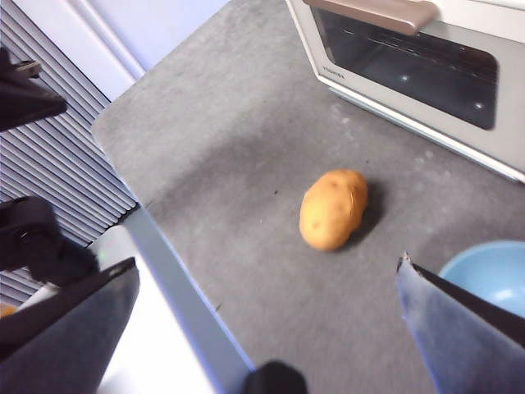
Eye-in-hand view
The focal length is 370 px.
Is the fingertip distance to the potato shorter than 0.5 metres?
yep
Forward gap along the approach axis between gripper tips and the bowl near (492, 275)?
0.155 metres
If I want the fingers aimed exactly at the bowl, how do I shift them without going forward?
right by 0.191 metres, down by 0.105 metres
